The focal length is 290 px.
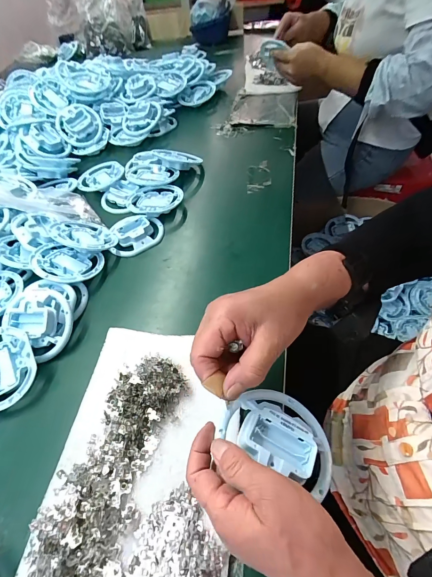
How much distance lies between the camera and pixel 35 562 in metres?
0.223

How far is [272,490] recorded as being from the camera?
184 millimetres

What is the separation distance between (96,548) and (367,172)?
1027 mm

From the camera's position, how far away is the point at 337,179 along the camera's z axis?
903mm

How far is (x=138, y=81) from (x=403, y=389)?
3.059 ft

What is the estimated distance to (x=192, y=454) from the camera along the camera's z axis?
228mm

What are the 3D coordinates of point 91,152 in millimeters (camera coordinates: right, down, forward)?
(-314, -332, 755)

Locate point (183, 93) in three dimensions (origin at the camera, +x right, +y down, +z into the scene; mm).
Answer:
(-92, -525, 852)

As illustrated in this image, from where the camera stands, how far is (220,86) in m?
0.874

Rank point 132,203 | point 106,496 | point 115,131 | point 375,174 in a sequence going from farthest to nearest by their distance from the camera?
point 375,174 → point 115,131 → point 132,203 → point 106,496

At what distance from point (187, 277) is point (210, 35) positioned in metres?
1.101

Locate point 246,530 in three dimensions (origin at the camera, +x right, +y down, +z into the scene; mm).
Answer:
(20, 161, 174)

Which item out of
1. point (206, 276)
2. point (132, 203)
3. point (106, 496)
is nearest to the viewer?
point (106, 496)

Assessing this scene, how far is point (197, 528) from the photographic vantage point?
0.234 m

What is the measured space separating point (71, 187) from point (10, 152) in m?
0.258

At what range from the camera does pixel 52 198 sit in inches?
21.90

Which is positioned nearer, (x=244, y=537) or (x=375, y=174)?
(x=244, y=537)

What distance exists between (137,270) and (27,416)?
0.259m

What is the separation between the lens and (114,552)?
0.745 ft

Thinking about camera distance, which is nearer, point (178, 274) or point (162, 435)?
point (162, 435)

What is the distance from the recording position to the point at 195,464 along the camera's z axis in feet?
0.727

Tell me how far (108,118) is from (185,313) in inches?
25.54

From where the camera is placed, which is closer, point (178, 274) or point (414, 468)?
point (414, 468)
